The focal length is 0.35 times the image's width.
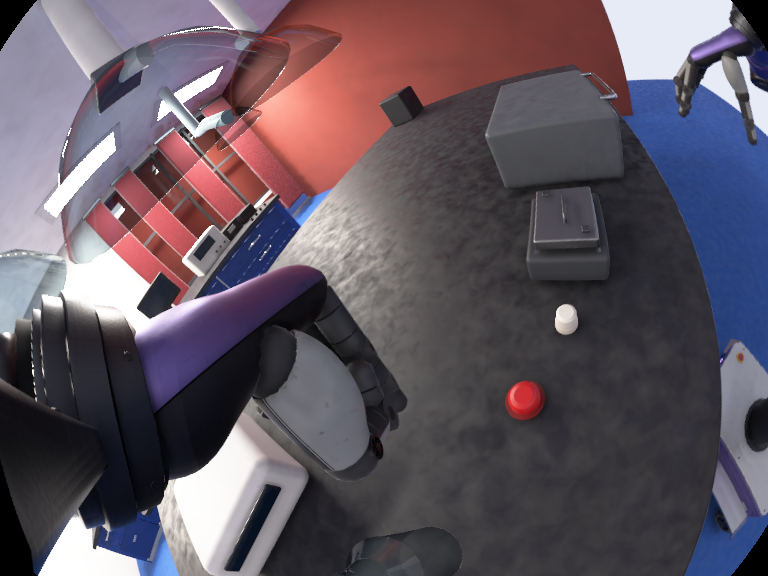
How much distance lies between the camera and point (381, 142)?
197.5 cm

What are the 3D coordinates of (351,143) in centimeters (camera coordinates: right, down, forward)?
(-55.5, -246.9, 417.8)

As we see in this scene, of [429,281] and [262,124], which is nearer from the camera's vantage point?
[429,281]

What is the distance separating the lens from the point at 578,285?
43.9 cm

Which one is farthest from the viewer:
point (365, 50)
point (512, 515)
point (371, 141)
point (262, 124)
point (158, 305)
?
point (262, 124)

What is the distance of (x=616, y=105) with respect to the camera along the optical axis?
1.816 meters

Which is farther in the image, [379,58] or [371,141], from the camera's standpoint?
[371,141]

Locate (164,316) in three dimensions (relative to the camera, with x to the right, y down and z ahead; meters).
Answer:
(-0.088, 0.011, 0.084)

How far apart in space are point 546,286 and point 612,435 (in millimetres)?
316

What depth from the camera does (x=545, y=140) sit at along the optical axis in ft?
1.785

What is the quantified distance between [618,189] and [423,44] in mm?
3293

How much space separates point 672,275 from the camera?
1.011ft

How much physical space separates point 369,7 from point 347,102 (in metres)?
1.594

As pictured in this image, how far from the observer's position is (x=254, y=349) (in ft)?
0.345

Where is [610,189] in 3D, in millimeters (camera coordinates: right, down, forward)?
(597, -259, 508)

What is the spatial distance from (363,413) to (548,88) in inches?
41.98

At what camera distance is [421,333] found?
595 mm

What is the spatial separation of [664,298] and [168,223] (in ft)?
16.578

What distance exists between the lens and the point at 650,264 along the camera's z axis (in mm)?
353

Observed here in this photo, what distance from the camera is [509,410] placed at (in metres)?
0.379

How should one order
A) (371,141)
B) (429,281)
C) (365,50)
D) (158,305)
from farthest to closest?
(371,141) → (365,50) → (158,305) → (429,281)

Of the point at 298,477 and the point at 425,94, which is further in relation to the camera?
the point at 425,94

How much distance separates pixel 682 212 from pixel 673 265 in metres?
1.719
